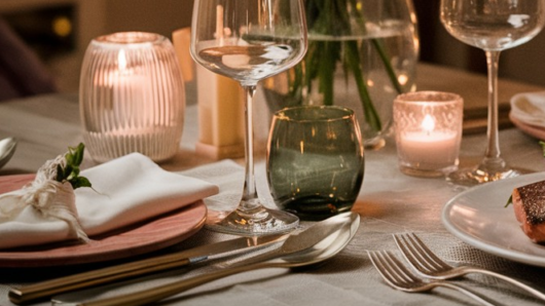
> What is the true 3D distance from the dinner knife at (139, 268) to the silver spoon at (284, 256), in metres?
0.09
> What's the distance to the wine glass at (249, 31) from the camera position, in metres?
1.26
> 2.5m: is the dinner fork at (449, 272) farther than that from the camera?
No
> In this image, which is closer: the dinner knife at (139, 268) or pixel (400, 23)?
dinner knife at (139, 268)
